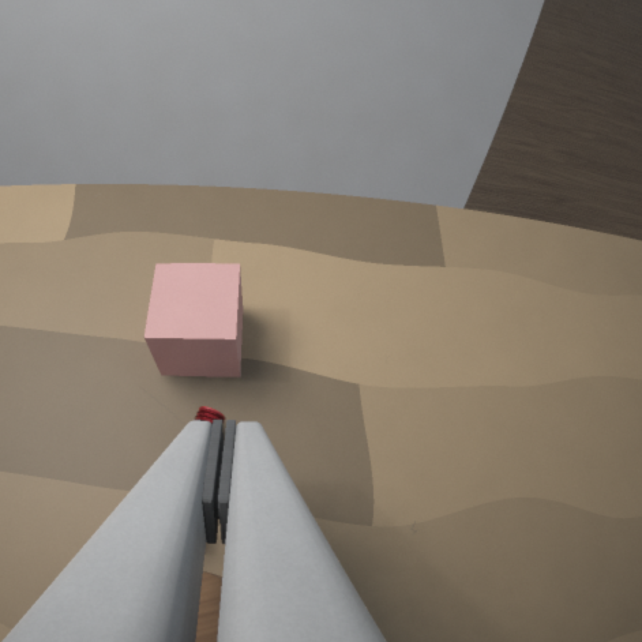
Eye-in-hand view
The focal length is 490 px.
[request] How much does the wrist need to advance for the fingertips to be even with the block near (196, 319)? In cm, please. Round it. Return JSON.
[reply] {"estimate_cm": 4}
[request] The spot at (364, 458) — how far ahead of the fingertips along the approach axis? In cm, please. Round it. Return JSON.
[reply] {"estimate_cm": 3}
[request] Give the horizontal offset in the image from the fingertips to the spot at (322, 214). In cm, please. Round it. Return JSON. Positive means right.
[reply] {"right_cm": 4}
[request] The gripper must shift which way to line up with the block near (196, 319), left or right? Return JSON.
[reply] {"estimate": "left"}
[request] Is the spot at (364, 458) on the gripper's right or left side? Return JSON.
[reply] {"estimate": "right"}
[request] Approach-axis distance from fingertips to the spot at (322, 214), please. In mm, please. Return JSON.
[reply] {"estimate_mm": 120}
